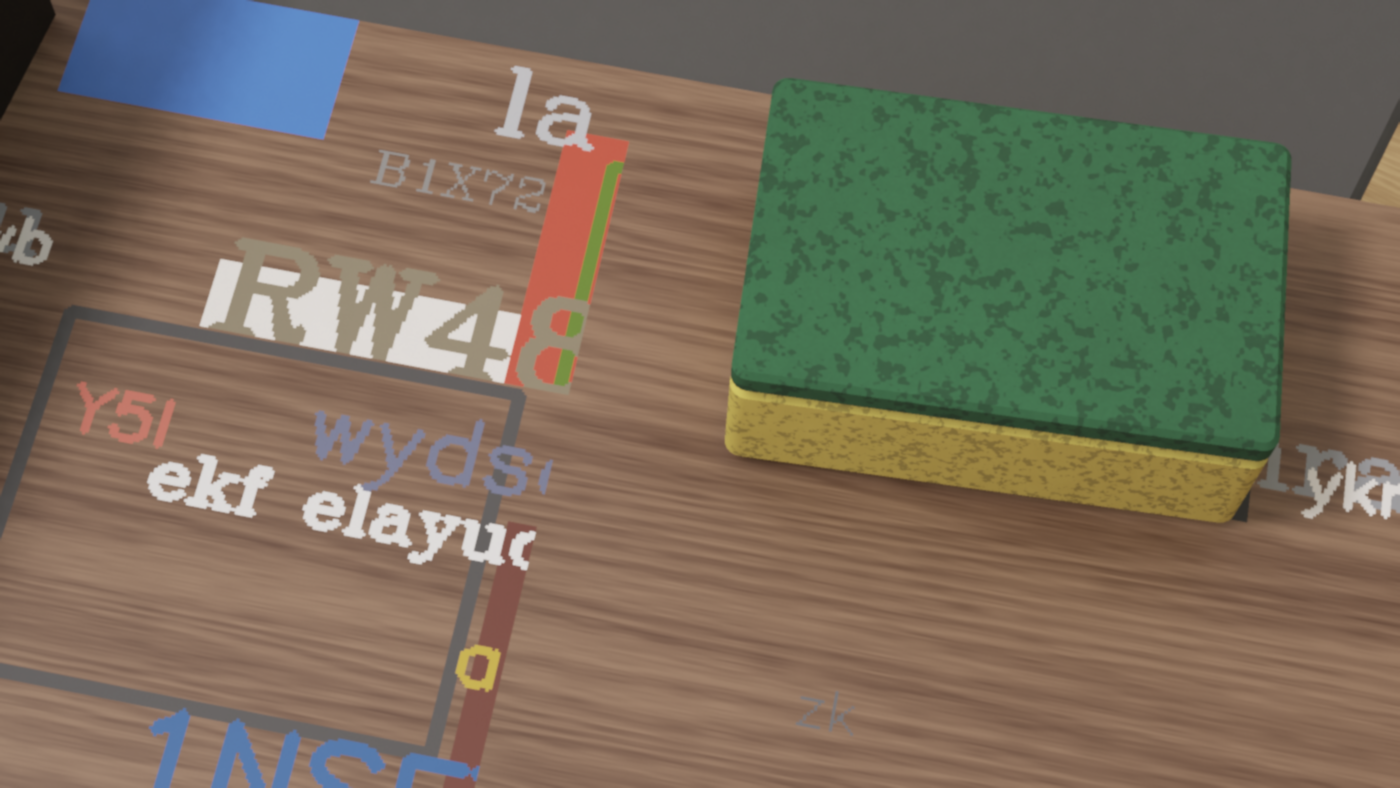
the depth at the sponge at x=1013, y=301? 377 millimetres
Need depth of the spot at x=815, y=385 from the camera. 370 millimetres
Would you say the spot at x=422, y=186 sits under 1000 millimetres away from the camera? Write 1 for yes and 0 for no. 1
